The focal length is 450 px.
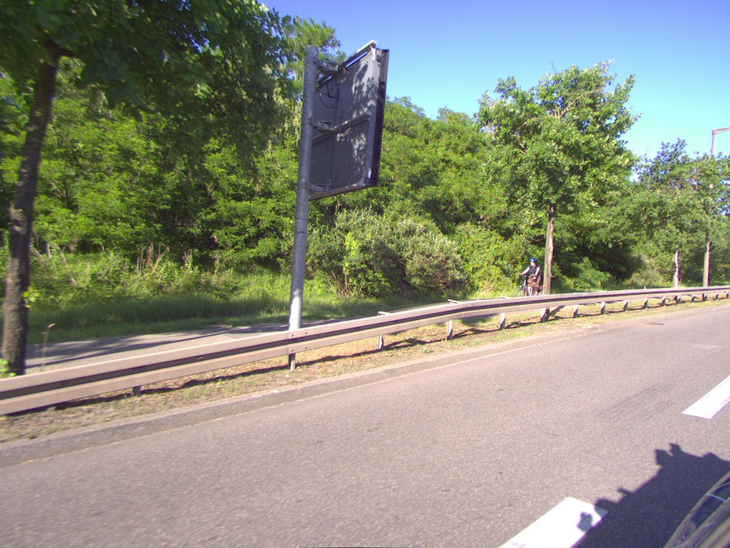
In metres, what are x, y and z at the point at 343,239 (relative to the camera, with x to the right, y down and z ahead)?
(-0.75, -1.18, 16.08)

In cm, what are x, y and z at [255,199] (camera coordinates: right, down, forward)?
(-358, -235, 1476)

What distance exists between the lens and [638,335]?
10619 mm

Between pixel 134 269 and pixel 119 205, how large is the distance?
7.30 feet

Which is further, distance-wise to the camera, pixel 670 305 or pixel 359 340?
pixel 670 305

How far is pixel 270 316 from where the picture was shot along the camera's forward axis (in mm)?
10696

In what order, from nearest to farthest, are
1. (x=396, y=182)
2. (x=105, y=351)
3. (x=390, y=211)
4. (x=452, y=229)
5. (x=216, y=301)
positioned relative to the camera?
(x=105, y=351)
(x=216, y=301)
(x=390, y=211)
(x=396, y=182)
(x=452, y=229)

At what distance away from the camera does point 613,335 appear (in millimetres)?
10642

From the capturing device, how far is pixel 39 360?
617 cm

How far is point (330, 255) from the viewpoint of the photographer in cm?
1593

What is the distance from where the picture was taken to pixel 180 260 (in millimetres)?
15415

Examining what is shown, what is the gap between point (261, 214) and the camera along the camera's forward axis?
1499 cm

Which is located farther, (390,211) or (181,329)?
(390,211)

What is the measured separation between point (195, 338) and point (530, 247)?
1946 centimetres

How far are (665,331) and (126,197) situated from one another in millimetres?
14455

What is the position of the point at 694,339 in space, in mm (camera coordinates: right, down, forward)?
(7351, 1394, 10256)

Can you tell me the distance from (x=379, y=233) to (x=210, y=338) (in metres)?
8.54

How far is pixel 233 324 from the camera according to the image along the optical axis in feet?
31.6

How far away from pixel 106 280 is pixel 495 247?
54.0ft

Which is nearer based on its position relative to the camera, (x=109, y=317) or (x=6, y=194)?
(x=109, y=317)

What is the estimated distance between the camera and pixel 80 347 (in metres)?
7.05

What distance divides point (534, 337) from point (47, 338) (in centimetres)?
913

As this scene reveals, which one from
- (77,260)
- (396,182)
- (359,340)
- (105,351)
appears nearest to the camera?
(105,351)
